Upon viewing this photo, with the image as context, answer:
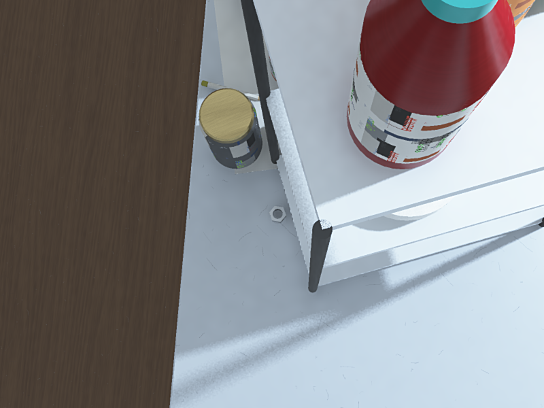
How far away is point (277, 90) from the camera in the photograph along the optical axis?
720 millimetres

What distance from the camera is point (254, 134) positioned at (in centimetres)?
89.2

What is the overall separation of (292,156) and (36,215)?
1.13 metres

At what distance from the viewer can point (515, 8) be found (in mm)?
396

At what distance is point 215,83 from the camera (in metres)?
1.02

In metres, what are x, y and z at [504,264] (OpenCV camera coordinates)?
(0.294, 0.077, 0.960)

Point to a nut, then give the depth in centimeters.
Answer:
[275,209], 97.5 centimeters

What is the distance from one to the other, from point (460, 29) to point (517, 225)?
2.347 ft

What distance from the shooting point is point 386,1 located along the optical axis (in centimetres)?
30.5

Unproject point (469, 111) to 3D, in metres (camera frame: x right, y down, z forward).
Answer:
(0.090, -0.042, 0.344)

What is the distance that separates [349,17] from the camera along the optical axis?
1.486 ft

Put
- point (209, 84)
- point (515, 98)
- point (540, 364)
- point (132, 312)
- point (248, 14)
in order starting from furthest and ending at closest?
1. point (132, 312)
2. point (209, 84)
3. point (540, 364)
4. point (248, 14)
5. point (515, 98)

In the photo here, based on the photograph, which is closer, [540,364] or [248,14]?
[248,14]

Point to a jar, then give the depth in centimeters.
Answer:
[230,128], 86.0 centimeters

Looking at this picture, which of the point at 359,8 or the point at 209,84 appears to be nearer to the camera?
the point at 359,8

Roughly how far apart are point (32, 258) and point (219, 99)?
0.97m

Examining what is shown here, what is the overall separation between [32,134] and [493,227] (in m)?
1.15

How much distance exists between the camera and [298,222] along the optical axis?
0.96 m

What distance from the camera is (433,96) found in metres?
0.31
